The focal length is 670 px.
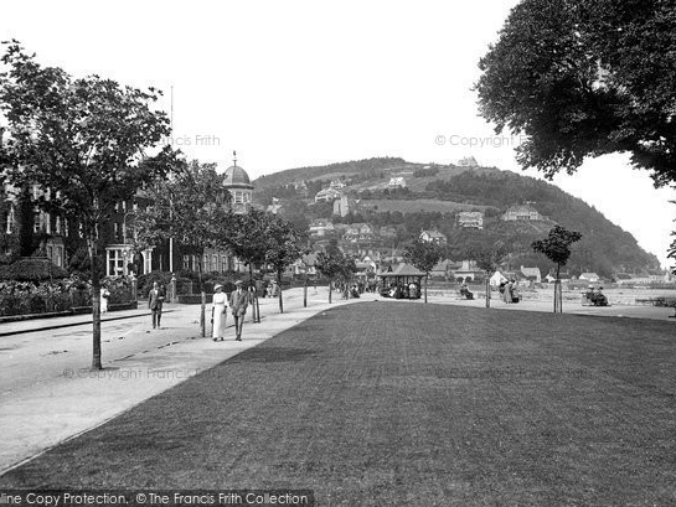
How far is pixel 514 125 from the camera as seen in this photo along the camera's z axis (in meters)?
33.1

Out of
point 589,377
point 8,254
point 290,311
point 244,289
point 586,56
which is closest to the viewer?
point 589,377

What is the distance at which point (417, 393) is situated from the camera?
10677mm

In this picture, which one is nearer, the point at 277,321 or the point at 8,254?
the point at 277,321

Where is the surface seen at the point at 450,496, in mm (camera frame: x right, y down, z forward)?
(940, 2024, 5591)

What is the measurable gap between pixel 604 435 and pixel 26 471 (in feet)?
20.3

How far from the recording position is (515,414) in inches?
353

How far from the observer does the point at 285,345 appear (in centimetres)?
1904

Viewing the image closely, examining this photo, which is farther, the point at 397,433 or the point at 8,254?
the point at 8,254

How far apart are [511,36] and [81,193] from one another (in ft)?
71.7

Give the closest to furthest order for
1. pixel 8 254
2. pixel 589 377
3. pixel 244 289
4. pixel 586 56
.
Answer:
pixel 589 377 → pixel 244 289 → pixel 586 56 → pixel 8 254

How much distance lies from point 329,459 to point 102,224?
1028 centimetres

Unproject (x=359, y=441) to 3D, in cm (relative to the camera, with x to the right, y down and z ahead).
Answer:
(23, 209, 747)

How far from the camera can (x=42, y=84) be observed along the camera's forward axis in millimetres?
13532

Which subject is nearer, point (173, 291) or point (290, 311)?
point (290, 311)

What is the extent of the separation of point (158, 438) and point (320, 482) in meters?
2.63

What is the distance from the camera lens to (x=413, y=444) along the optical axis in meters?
7.37

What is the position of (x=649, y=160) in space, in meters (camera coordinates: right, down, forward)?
(14.81, -4.42, 31.80)

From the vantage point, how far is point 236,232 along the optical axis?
33.5 m

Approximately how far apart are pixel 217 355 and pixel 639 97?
18855 mm

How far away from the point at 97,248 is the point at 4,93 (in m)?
3.61

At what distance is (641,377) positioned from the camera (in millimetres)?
12359

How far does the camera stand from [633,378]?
12.2 m
